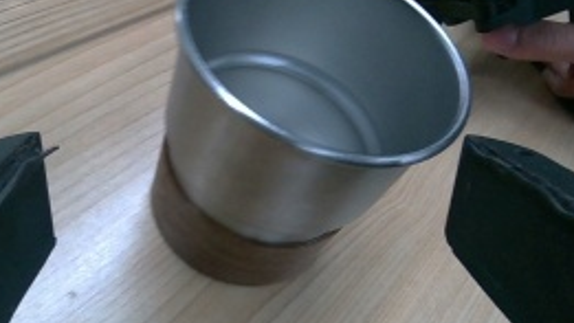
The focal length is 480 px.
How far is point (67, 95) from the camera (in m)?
0.198
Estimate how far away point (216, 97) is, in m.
0.101
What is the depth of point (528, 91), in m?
0.280
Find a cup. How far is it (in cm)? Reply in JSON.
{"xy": [311, 108], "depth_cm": 16.2}
